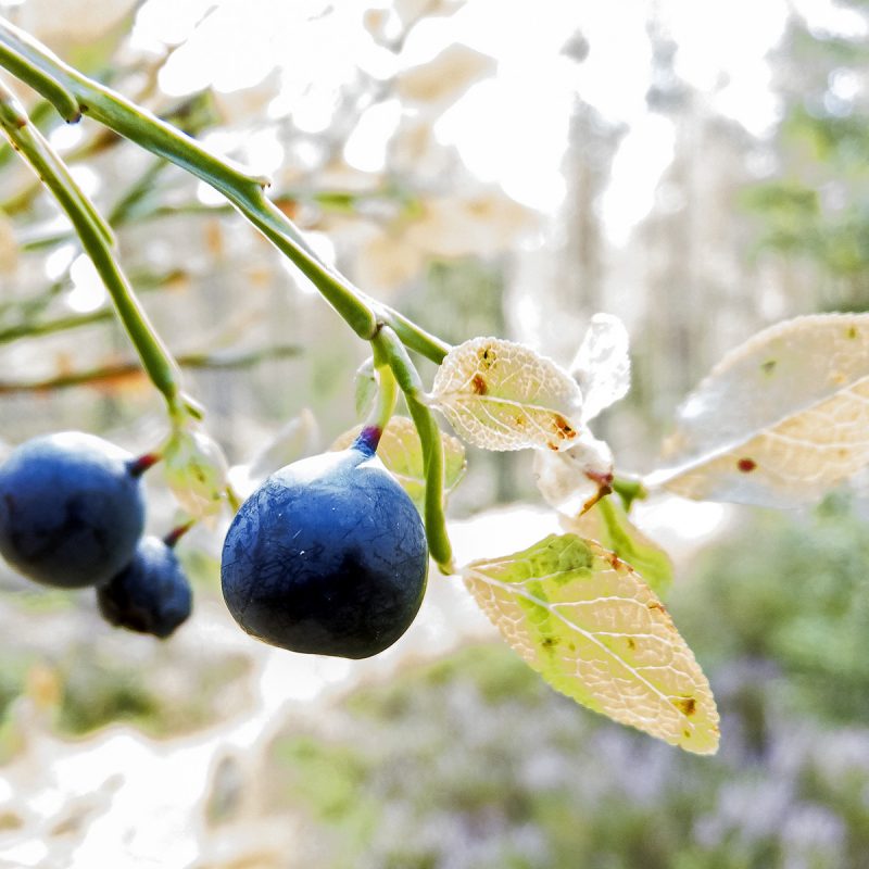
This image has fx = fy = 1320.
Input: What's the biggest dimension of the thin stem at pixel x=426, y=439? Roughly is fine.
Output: Roughly 0.01 metres at its longest.
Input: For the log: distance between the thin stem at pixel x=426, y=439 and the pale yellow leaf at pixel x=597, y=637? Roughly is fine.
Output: Somewhere around 0.01 metres.
